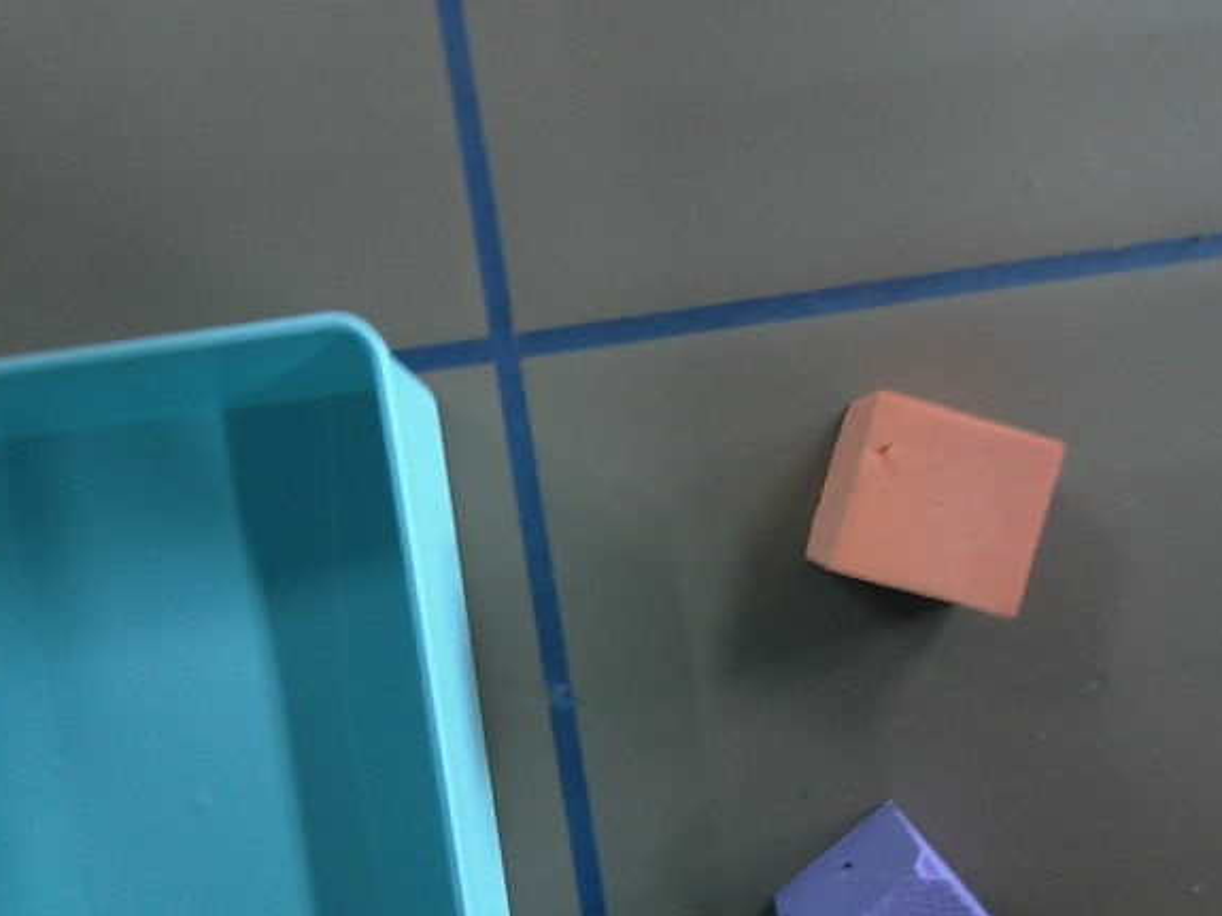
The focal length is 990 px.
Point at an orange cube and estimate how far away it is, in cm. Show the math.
Location: (936, 502)
Edge pixels: (908, 590), (962, 411)
Apparent size = √((962 − 908)² + (590 − 411)²) = 187 px
Actual size ≈ 6.1 cm
Depth = focal length × actual size / apparent size = 990 × 6.1 / 187 = 32.3 cm
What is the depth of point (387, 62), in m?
0.372
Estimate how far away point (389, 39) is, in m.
0.372
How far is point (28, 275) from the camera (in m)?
0.375
